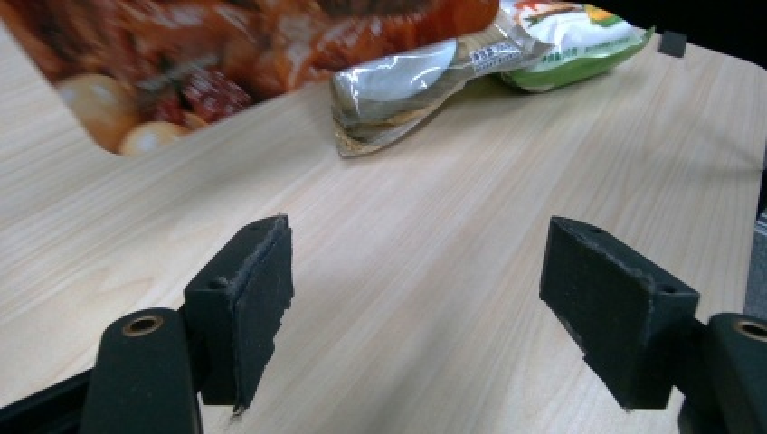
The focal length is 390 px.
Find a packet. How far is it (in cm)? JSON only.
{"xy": [389, 91], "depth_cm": 24.5}
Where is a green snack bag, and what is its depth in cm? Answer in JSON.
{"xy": [596, 40], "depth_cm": 27.8}
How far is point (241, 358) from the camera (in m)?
0.07
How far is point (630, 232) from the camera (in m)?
0.22
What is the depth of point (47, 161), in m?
0.23
